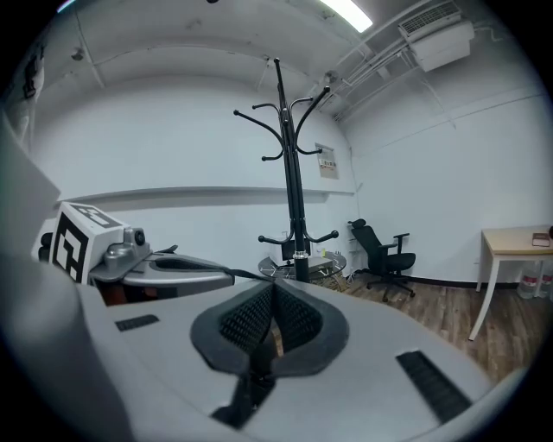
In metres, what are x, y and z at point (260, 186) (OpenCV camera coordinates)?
(-0.170, -0.312, 1.324)

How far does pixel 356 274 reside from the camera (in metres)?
1.95

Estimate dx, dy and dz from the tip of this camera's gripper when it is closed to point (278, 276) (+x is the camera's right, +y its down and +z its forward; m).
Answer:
(0.019, 0.360, 0.750)

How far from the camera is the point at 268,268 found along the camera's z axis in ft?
3.46

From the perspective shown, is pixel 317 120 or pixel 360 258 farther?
pixel 360 258

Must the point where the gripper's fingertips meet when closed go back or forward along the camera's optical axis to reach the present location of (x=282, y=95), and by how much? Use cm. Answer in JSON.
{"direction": "forward", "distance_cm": 31.9}

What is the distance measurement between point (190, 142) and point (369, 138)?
8.516ft

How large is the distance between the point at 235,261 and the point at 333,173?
185.0 centimetres

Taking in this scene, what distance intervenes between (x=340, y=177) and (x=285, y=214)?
1165mm

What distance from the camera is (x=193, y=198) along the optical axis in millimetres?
1134

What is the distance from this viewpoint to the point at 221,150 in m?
1.17

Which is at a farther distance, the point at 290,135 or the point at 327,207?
the point at 327,207

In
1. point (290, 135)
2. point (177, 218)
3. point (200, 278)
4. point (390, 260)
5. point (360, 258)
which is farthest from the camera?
point (360, 258)

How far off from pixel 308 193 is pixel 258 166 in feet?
2.62

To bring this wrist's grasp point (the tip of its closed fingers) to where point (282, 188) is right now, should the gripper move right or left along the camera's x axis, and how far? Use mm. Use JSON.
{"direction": "right", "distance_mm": 75}

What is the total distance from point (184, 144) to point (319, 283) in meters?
2.08

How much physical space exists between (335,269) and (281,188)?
1.00m

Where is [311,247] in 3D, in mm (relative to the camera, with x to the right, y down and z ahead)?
(301, 265, 1106)

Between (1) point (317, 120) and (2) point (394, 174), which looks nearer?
(2) point (394, 174)

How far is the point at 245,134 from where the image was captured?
4.267 feet

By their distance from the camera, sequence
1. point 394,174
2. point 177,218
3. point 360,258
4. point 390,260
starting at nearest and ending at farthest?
point 177,218 < point 390,260 < point 394,174 < point 360,258

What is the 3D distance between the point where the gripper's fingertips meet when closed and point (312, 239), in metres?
0.31

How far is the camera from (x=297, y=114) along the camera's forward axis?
1.69m

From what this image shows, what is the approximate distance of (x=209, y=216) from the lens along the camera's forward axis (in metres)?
1.20

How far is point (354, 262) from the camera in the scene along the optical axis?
78.28 inches

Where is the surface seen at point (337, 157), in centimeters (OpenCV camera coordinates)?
(101.0, -99.7, 196.5)

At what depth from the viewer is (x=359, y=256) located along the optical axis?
204.9 centimetres
